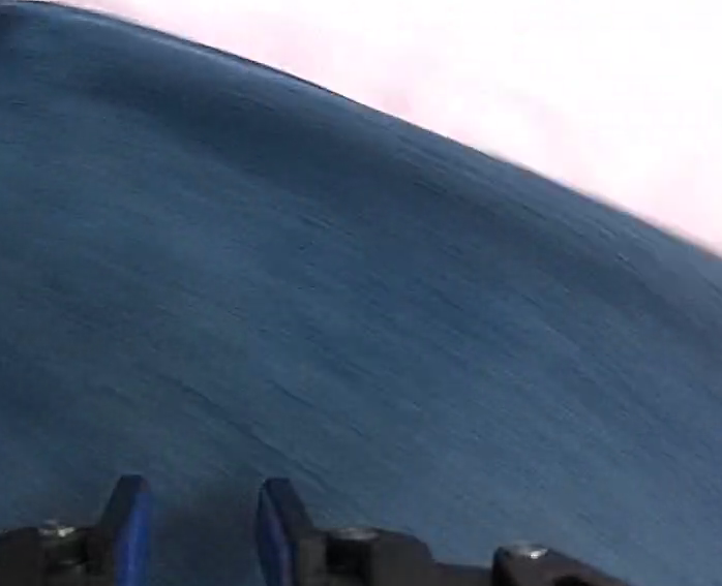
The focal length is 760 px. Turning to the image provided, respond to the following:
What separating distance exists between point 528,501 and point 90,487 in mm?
101

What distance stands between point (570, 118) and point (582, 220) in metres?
0.055

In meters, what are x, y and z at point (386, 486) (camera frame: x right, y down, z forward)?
(0.006, 0.042, 0.166)

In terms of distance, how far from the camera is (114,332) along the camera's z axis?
0.180 m

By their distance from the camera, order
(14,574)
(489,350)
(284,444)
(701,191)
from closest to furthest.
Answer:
(14,574) < (284,444) < (489,350) < (701,191)

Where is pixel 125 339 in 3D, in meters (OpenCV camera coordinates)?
(-0.056, 0.011, 0.179)

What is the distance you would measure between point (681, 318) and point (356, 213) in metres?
0.093

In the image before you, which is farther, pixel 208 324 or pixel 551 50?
pixel 551 50

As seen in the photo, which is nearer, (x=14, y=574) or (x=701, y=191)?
(x=14, y=574)

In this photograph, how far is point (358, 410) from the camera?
0.572 ft

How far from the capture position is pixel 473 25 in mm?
275

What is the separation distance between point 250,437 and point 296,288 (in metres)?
0.039

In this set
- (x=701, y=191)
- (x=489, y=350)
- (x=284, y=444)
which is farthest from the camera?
(x=701, y=191)

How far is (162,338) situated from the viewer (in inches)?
7.07

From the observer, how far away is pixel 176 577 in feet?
0.503

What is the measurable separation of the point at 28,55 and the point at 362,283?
0.427 feet

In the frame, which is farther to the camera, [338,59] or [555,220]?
[338,59]

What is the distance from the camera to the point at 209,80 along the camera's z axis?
21.1cm

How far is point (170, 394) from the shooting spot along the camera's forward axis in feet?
0.569

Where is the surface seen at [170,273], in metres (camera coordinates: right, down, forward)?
(-0.047, -0.005, 0.188)

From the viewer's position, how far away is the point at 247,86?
8.24 inches

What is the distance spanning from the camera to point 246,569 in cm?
15.6

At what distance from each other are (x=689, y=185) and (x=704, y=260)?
0.042m
